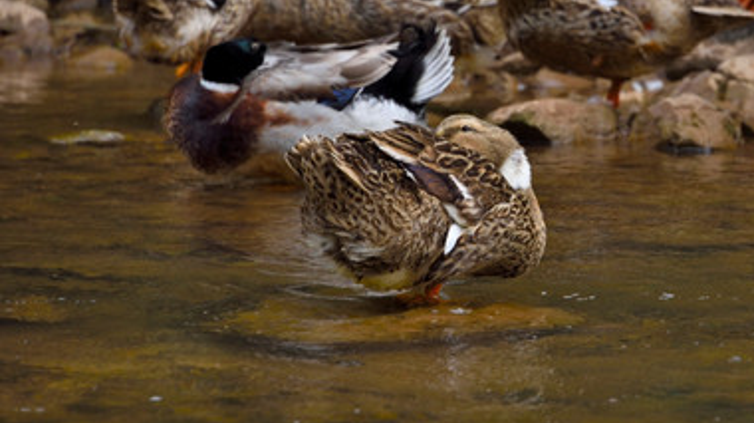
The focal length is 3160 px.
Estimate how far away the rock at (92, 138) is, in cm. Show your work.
Edges: (50, 138), (126, 137)
Actual size ≈ 36.9 cm
Apparent size = sqrt((126 - 50)^2 + (138 - 137)^2) = 76 px
Distance = focal length * actual size / apparent size = 3160 * 36.9 / 76 = 1534.3 cm
